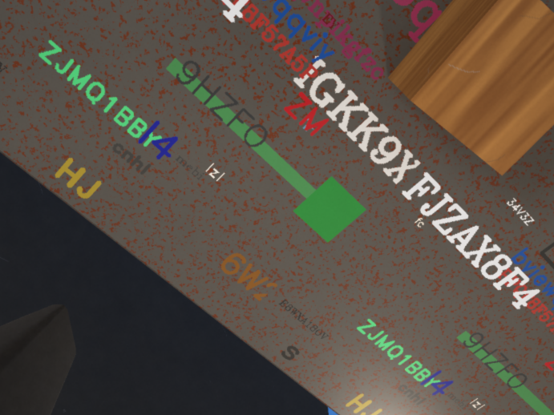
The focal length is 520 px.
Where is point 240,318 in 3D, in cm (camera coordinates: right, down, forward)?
(-1.8, 5.4, 25.1)

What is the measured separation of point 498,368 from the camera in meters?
0.26

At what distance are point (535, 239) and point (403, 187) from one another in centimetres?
6.6

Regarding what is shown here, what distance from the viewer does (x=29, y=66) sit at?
0.665 ft

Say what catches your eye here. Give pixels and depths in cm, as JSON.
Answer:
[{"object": "block", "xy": [489, 73], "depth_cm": 16.3}]

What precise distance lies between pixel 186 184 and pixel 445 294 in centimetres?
13.0

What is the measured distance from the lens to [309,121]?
21.1 centimetres

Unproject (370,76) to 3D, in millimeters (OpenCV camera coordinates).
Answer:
(36, -51, 203)

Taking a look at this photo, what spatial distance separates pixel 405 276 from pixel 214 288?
0.09 metres

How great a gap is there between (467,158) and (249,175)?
0.299 feet

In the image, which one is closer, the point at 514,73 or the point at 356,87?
the point at 514,73

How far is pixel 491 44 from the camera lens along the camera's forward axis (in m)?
0.16

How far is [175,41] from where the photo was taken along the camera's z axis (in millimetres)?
198

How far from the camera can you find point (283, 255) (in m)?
0.24

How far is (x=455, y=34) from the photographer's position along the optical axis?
0.17m

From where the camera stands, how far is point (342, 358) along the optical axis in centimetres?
26.1
